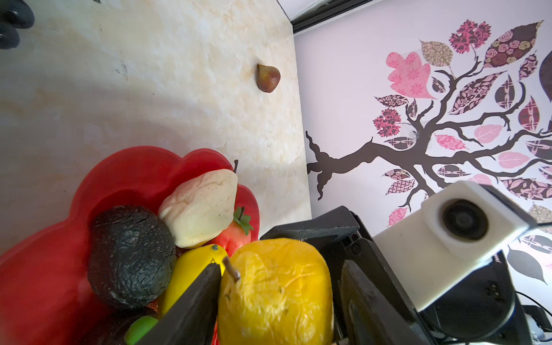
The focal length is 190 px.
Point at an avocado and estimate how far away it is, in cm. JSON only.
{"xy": [133, 258], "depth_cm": 14.2}
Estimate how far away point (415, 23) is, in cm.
58.4
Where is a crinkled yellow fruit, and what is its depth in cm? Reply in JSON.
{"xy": [277, 307], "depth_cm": 7.3}
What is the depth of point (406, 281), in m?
0.130
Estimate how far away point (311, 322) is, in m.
0.074
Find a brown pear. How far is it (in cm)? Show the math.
Position in the image: (269, 73)
Opposite edges: (257, 78), (280, 78)
Apparent size = 280 − 257 = 23 px
Actual size ≈ 4.9 cm
Distance from the camera = focal length × actual size / apparent size = 190 × 4.9 / 23 = 40.5 cm
